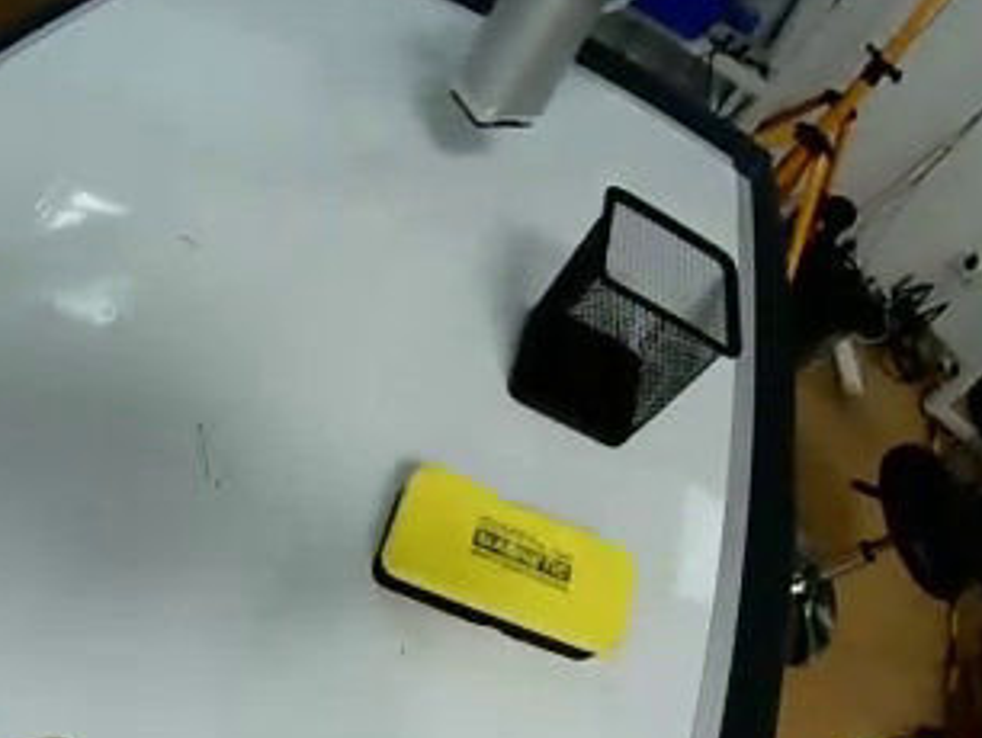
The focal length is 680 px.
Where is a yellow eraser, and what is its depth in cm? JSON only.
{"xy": [486, 559], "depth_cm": 27.2}
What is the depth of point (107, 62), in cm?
36.2
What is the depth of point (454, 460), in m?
0.320
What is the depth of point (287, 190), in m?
0.361
